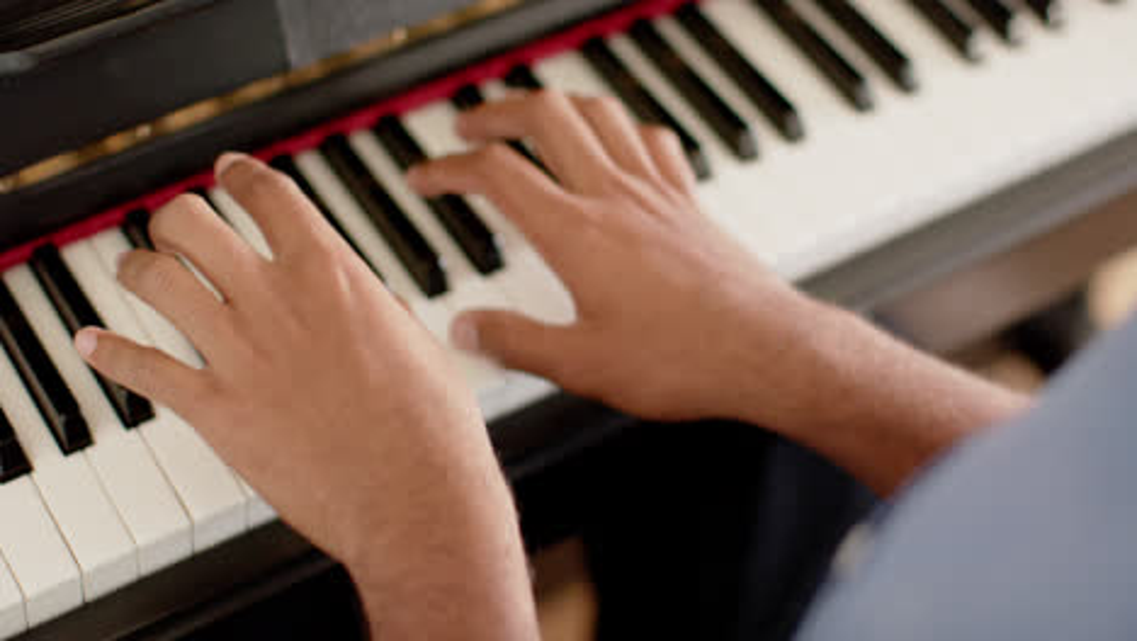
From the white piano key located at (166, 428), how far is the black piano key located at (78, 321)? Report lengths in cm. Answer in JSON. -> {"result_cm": 6.3}
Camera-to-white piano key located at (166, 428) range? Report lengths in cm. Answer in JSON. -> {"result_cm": 76.9}
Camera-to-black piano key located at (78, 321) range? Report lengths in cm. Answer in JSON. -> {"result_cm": 79.0}
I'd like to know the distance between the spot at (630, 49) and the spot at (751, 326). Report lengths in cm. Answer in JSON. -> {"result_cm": 19.0}
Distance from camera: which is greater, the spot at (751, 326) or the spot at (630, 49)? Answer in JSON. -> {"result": "spot at (630, 49)"}
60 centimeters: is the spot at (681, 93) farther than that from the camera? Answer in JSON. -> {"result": true}
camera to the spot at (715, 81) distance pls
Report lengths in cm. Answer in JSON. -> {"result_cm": 90.5}
